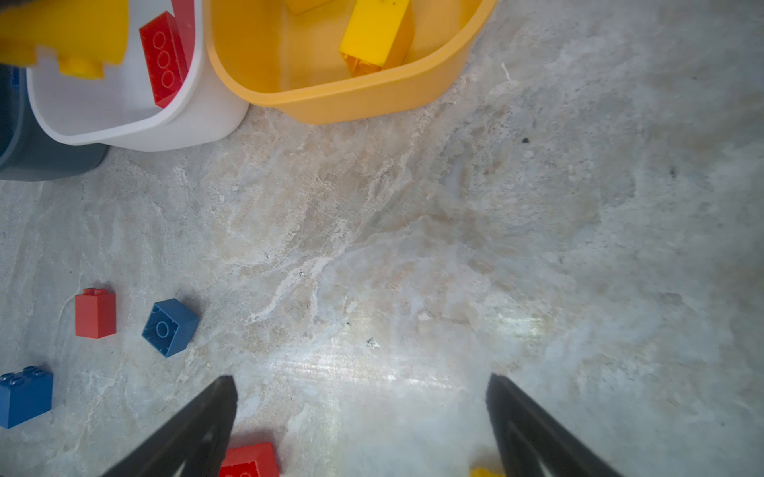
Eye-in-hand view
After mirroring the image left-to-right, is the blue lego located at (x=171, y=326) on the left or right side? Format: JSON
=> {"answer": "right"}
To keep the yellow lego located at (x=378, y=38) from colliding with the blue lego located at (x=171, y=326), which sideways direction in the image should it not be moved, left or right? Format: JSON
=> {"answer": "left"}
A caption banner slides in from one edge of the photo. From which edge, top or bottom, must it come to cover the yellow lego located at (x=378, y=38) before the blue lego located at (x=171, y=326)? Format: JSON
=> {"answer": "top"}
